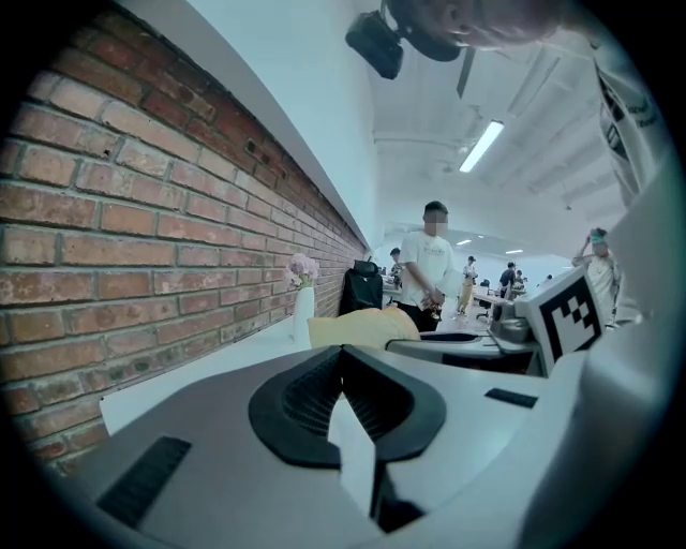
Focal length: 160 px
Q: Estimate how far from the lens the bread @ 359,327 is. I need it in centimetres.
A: Approximately 17.0 centimetres
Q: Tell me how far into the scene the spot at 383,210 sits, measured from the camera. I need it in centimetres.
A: Approximately 324.6 centimetres
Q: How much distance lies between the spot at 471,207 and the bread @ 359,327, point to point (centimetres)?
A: Approximately 419.6 centimetres
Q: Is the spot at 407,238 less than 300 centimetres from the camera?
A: Yes
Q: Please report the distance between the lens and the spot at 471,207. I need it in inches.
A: Approximately 114.2 inches
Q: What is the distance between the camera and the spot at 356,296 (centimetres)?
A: Approximately 166.9 centimetres
